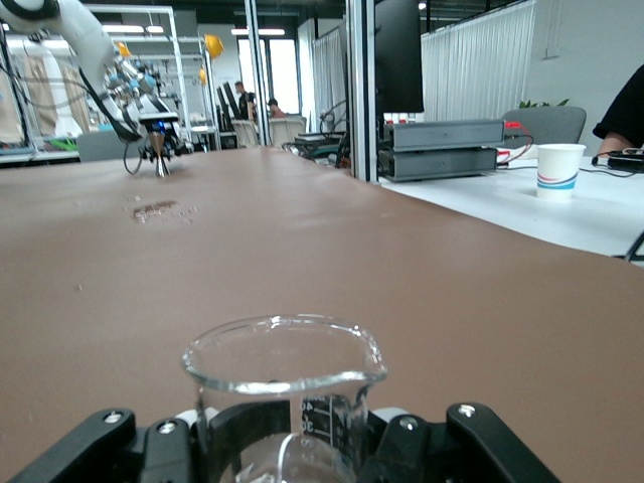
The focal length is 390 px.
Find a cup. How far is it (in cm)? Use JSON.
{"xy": [559, 160], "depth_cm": 61.1}
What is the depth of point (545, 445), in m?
0.176
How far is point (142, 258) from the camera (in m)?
0.451
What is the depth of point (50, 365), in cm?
25.6
